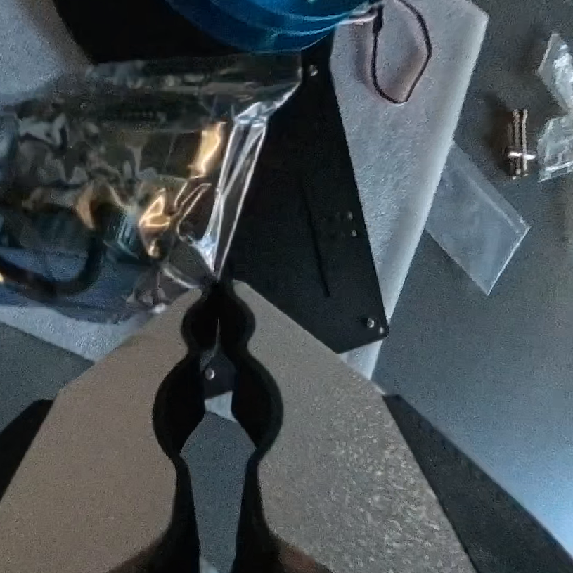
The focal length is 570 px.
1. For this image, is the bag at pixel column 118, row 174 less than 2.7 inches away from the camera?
No.
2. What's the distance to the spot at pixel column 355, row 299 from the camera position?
12.7 inches.
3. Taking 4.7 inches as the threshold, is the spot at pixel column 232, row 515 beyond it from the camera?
Yes.
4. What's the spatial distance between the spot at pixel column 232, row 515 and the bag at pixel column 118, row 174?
7.6 inches.
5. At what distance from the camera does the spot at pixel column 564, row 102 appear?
17.7 inches.
